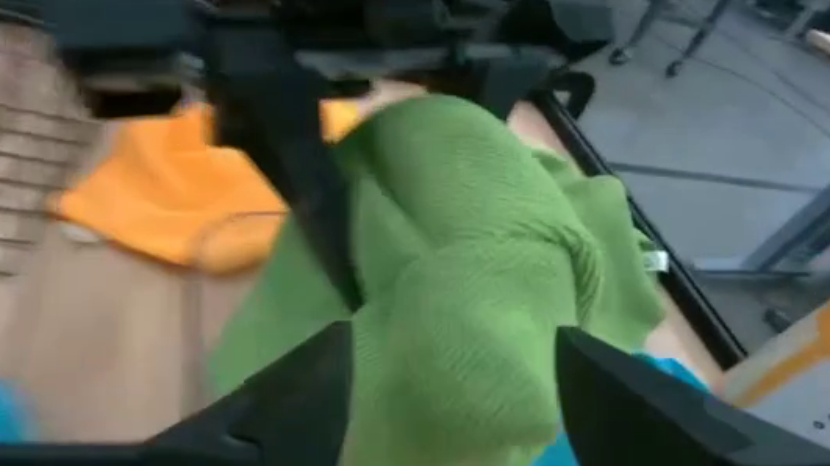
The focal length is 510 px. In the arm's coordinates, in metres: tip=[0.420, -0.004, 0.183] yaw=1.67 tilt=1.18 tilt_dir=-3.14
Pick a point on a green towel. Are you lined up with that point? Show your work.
Green towel: at (497, 246)
Spot straight below the gripper: (450, 358)
Gap right in the picture ≈ 0.010 m
Gap up in the picture ≈ 0.027 m
Picture right, in the arm's axes = (cos(yaw), sin(yaw)) = (cos(1.67), sin(1.67)) = (-0.099, 0.995)
Picture up, in the arm's axes = (-sin(yaw), cos(yaw)) = (-0.995, -0.099)
Move = gap right × picture right + gap up × picture up = 0.010 × (-0.099, 0.995) + 0.027 × (-0.995, -0.099) = (-0.028, 0.007) m
New position = tip + move = (0.420, -0.004) + (-0.028, 0.007) = (0.392, 0.003) m
Distance to move = √((-0.028)² + 0.007²) = 0.029 m
Lined up (within 0.02 m)? 0.029 ≥ 0.02, so no
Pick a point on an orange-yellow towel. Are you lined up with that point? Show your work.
Orange-yellow towel: at (172, 183)
Spot straight below the gripper: (450, 358)
Gap right in the picture ≈ -0.143 m
Gap up in the picture ≈ 0.220 m
Picture right, in the arm's axes = (cos(yaw), sin(yaw)) = (cos(1.67), sin(1.67)) = (-0.099, 0.995)
Picture up, in the arm's axes = (-sin(yaw), cos(yaw)) = (-0.995, -0.099)
Move = gap right × picture right + gap up × picture up = -0.143 × (-0.099, 0.995) + 0.220 × (-0.995, -0.099) = (-0.205, -0.164) m
New position = tip + move = (0.420, -0.004) + (-0.205, -0.164) = (0.215, -0.168) m
Distance to move = √((-0.205)² + (-0.164)²) = 0.263 m
Lined up (within 0.02 m)? 0.263 ≥ 0.02, so no
